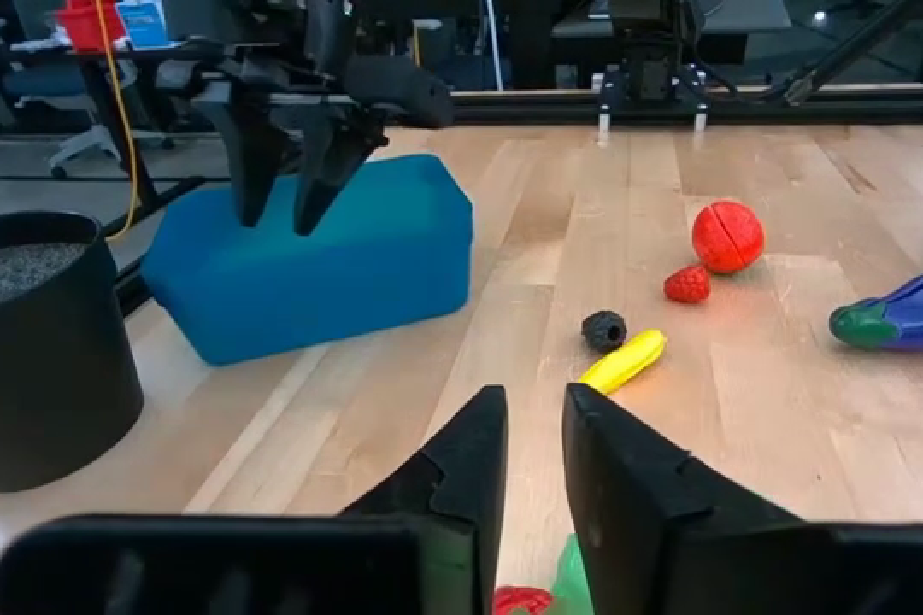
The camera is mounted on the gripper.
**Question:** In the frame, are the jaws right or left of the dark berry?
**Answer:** left

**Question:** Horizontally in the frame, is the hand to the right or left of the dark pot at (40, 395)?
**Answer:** right

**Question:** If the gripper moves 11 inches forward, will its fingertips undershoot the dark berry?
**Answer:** no

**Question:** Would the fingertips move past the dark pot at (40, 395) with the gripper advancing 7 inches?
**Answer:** yes

